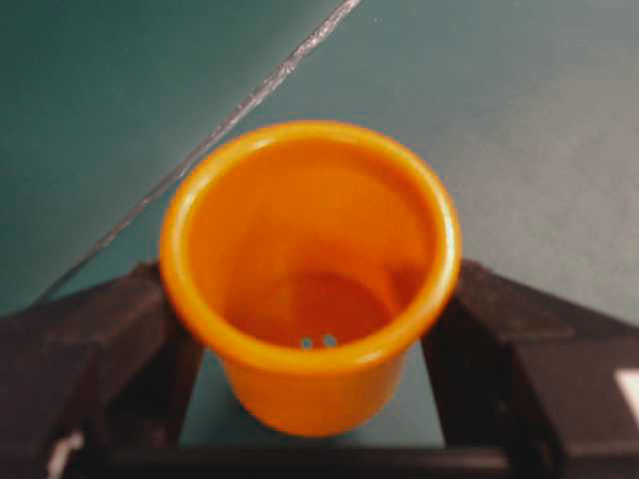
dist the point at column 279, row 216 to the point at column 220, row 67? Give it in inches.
Around 6.3 in.
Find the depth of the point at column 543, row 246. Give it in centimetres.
Somewhere near 21.3 cm.
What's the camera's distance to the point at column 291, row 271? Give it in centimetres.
Close to 16.3 cm.
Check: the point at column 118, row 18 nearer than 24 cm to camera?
no
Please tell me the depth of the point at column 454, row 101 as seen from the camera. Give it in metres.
Approximately 0.264 m.
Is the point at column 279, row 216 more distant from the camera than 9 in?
no
